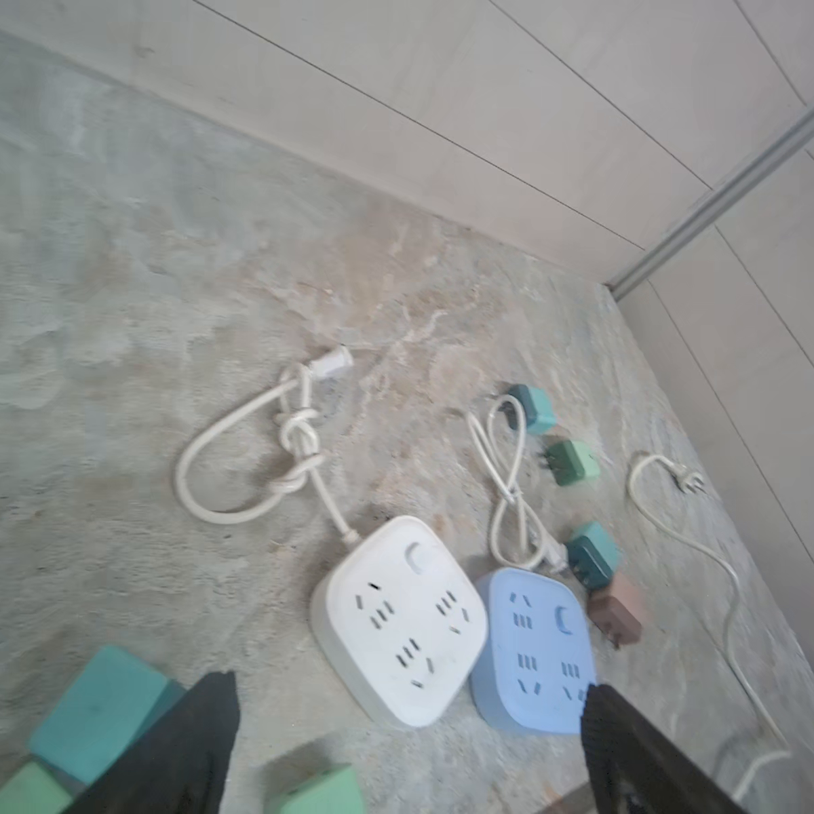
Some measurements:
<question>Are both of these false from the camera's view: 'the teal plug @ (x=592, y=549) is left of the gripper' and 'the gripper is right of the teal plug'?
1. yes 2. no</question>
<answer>1. yes</answer>
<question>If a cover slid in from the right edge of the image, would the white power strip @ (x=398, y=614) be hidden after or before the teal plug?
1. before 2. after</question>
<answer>2. after</answer>
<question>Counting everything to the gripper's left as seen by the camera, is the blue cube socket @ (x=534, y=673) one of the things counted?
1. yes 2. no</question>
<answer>2. no</answer>
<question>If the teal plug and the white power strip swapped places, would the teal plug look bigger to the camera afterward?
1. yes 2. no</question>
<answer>1. yes</answer>
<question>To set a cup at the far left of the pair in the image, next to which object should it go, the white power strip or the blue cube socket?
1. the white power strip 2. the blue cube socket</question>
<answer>1. the white power strip</answer>
